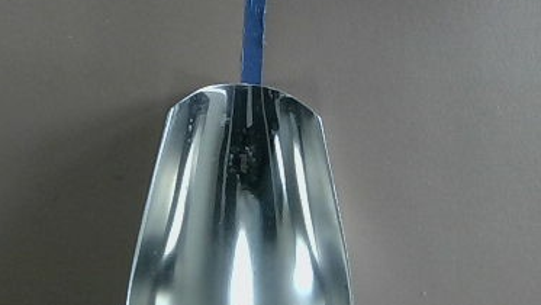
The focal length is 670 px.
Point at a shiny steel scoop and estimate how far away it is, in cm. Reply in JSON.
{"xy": [240, 260], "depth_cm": 30.3}
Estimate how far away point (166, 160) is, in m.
0.30
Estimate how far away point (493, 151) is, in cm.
32.5
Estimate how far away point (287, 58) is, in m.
0.33
